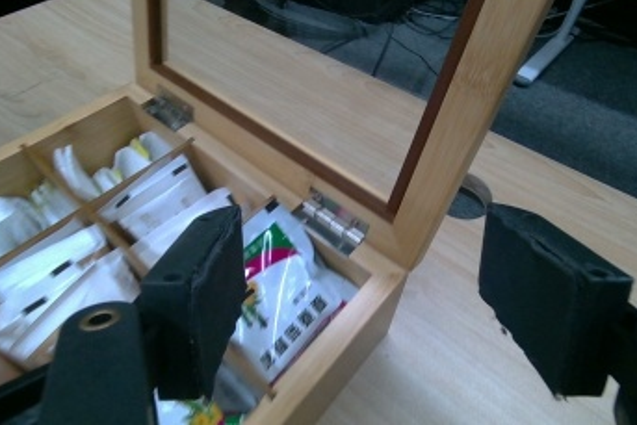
Input: For my lab report, what is the width of the hinge seen at (329, 219)? Answer in a sentence.
Output: The true width of the hinge seen at (329, 219) is 18 millimeters.
Input: Could you tell me how far apart the hinge seen at (329, 219) and the pale wooden compartment box seen at (253, 154) really are? Answer in a sentence.
Output: Between the hinge seen at (329, 219) and the pale wooden compartment box seen at (253, 154), the distance is 60 millimeters.
